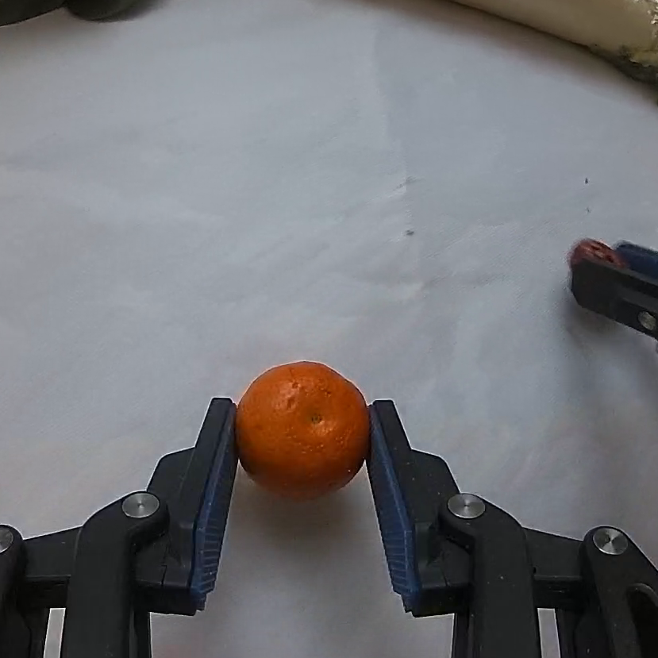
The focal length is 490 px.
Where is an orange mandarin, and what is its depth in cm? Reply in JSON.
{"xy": [302, 440], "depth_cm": 10.5}
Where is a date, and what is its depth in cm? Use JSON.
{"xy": [593, 255], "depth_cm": 15.9}
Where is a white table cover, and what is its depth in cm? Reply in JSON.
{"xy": [163, 226], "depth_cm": 16.3}
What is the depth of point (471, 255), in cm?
17.6
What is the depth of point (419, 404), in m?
0.150
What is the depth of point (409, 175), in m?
0.188
